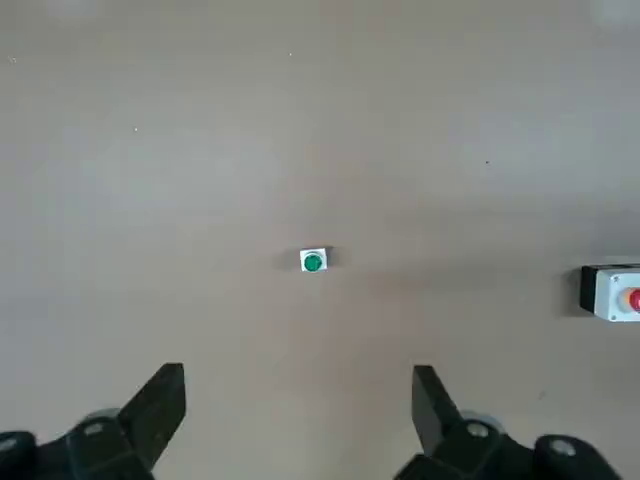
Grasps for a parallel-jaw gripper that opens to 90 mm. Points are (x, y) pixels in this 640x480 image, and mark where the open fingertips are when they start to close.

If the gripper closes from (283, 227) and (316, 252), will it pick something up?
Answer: No

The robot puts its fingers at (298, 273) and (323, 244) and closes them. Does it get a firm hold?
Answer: Yes

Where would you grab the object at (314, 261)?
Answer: [[313, 245], [314, 273]]

